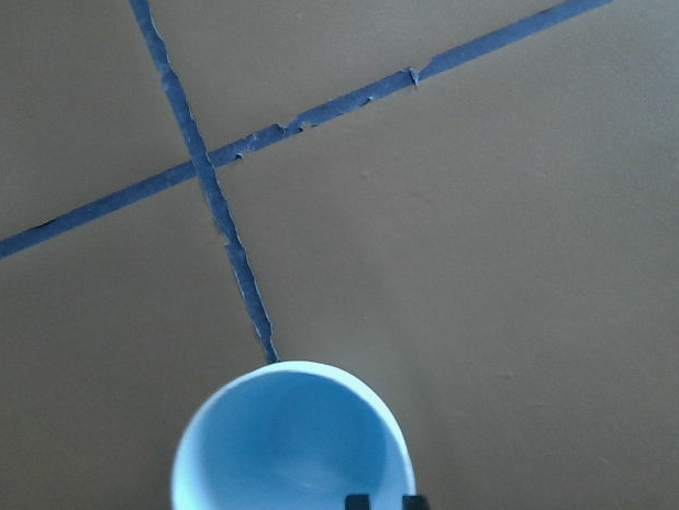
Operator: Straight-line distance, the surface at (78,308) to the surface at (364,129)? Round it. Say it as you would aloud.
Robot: eighteen centimetres
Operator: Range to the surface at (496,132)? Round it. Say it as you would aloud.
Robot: twenty-seven centimetres
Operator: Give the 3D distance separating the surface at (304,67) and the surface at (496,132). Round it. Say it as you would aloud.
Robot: eleven centimetres
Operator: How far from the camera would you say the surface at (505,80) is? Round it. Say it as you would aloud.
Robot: twenty-seven centimetres
